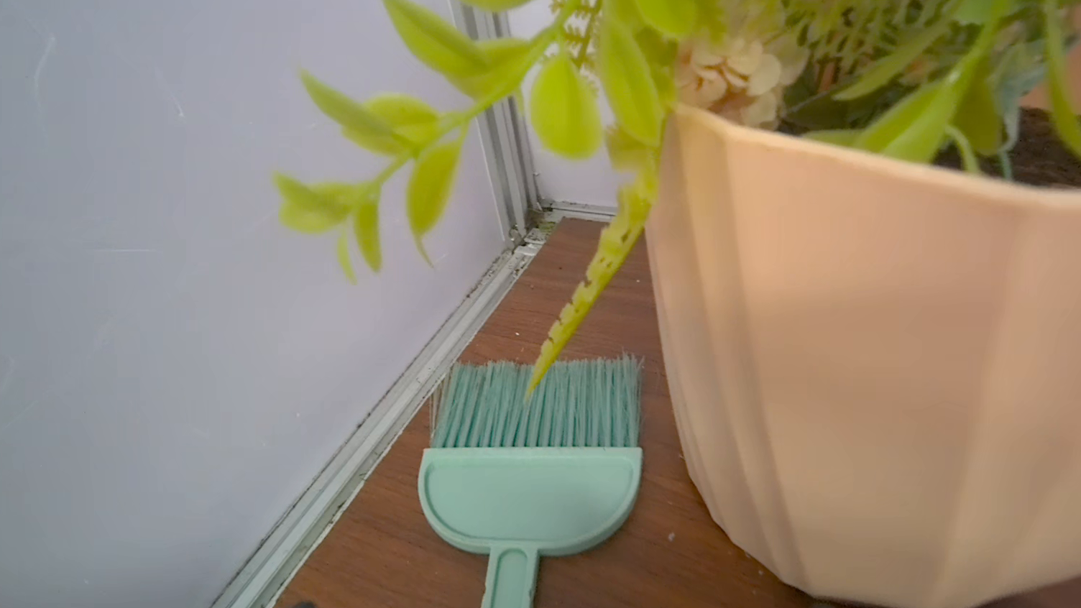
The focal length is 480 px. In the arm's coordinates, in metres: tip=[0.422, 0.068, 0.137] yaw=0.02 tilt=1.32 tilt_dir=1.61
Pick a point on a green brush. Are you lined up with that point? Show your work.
Green brush: pixel (530, 491)
Where the gripper would land if lowered straight down: below the picture
Error right in the picture: about -0.026 m
Error up in the picture: about 0.097 m
Picture right, in the arm's axes = (cos(yaw), sin(yaw)) = (cos(0.02), sin(0.02)) = (1.000, 0.020)
Picture up, in the arm's axes = (-sin(yaw), cos(yaw)) = (-0.020, 1.000)
Move = error right * picture right + error up * picture up = -0.026 * (1.000, 0.020) + 0.097 * (-0.020, 1.000) = (-0.028, 0.096) m
Target = tip + move = (0.422, 0.068) + (-0.028, 0.096) = (0.394, 0.164) m
Distance to move = sqrt((-0.028)^2 + 0.096^2) = 0.100 m
Lined up (within 0.02 m)? 0.100 >= 0.02, so no
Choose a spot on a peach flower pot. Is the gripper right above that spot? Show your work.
Peach flower pot: pixel (908, 357)
Where the gripper would land if lowered straight down: below the picture
Error right in the picture: about 0.078 m
Error up in the picture: about 0.032 m
Picture right, in the arm's axes = (cos(yaw), sin(yaw)) = (cos(0.02), sin(0.02)) = (1.000, 0.020)
Picture up, in the arm's axes = (-sin(yaw), cos(yaw)) = (-0.020, 1.000)
Move = error right * picture right + error up * picture up = 0.078 * (1.000, 0.020) + 0.032 * (-0.020, 1.000) = (0.077, 0.034) m
Target = tip + move = (0.422, 0.068) + (0.077, 0.034) = (0.499, 0.102) m
Distance to move = sqrt(0.077^2 + 0.034^2) = 0.084 m
Lined up (within 0.02 m)? 0.084 >= 0.02, so no
